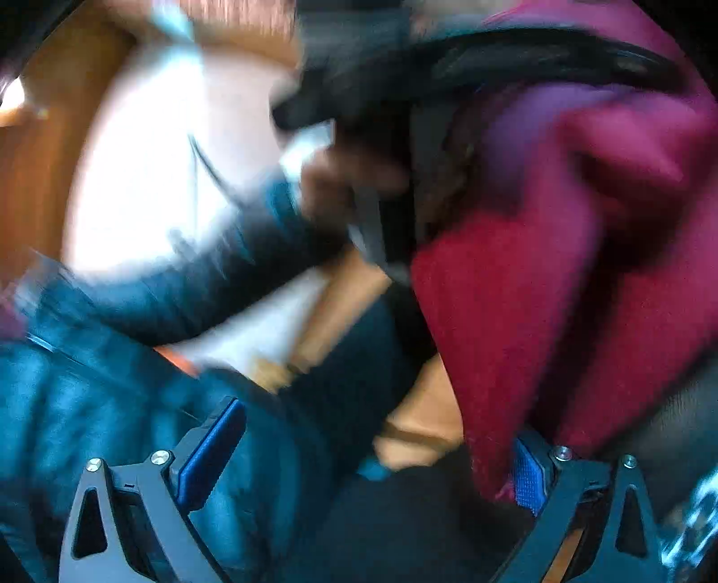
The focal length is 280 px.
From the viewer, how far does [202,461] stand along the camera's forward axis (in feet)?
0.219

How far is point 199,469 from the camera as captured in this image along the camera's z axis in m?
0.063

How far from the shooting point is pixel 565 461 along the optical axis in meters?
0.054

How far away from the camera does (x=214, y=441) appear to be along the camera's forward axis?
0.253ft

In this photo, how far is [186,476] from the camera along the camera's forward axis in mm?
55
